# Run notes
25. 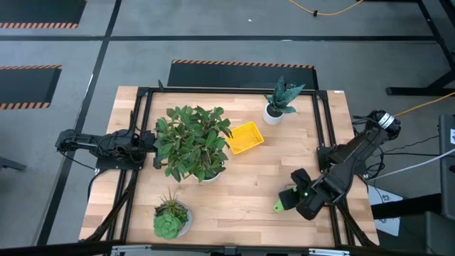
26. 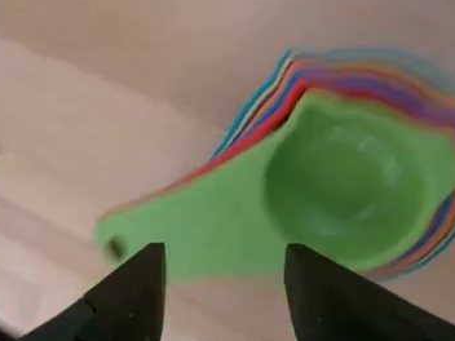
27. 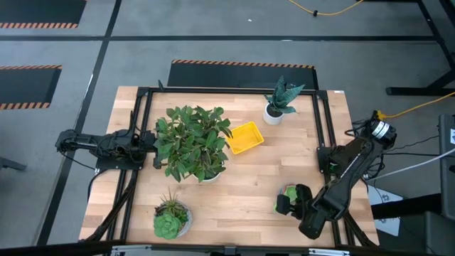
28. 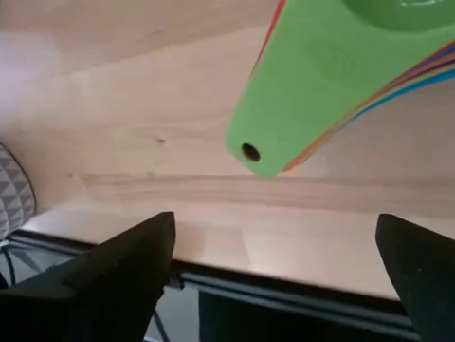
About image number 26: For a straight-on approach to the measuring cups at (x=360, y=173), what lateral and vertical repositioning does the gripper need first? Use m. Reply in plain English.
0.046 metres right and 0.009 metres up in the gripper's own frame.

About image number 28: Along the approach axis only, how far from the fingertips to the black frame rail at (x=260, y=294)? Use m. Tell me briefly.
Around 0.110 metres to go.

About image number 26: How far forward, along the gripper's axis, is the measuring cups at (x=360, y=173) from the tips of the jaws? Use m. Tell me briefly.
It's 0.038 metres.

